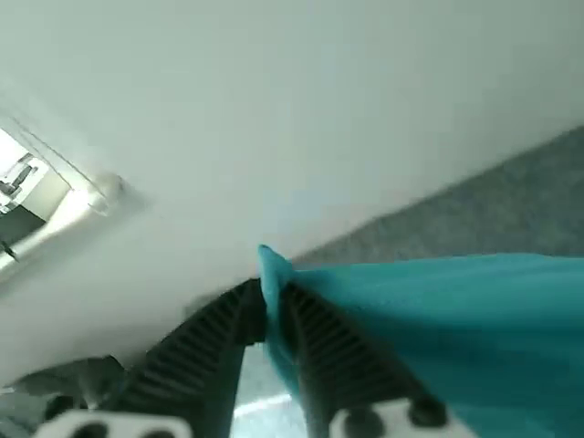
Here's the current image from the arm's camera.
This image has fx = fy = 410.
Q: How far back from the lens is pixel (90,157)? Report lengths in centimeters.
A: 45.3 cm
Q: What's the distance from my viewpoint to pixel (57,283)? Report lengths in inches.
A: 23.7 in
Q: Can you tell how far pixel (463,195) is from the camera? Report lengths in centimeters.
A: 55.4 cm
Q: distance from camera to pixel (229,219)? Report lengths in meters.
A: 0.551 m
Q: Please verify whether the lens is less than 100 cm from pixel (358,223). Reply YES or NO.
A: YES
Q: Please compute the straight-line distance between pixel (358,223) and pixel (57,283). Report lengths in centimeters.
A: 44.5 cm
